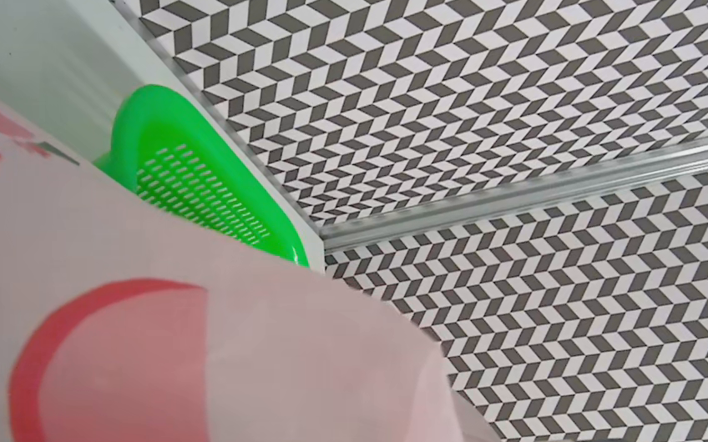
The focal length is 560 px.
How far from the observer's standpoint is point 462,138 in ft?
2.528

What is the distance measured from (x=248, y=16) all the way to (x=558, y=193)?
0.499 m

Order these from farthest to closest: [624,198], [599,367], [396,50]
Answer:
[624,198], [599,367], [396,50]

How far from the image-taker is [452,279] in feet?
2.872

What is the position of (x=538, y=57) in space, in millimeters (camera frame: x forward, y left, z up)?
(664, -196, 150)

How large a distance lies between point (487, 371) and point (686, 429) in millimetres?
260

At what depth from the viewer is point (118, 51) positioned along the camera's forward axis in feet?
1.682

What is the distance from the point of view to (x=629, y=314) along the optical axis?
0.781 meters

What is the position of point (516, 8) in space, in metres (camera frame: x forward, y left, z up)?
(0.604, -0.155, 0.177)

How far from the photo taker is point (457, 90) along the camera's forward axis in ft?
2.275

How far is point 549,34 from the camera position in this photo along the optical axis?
63.4 cm

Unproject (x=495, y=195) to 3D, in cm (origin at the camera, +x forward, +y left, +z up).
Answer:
(87.9, -21.3, 2.5)

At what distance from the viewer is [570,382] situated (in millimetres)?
769

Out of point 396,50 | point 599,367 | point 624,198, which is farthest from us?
point 624,198

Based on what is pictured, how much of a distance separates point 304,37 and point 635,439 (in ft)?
2.011

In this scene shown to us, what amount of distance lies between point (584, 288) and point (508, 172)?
0.187 m

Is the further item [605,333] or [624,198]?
[624,198]

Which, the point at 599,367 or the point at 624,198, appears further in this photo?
the point at 624,198

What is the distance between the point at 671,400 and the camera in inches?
28.50

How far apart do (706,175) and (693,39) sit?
0.242m

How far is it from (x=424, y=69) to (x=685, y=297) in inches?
17.79

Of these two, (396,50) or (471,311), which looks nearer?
(396,50)

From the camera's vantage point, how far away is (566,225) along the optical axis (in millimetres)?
855
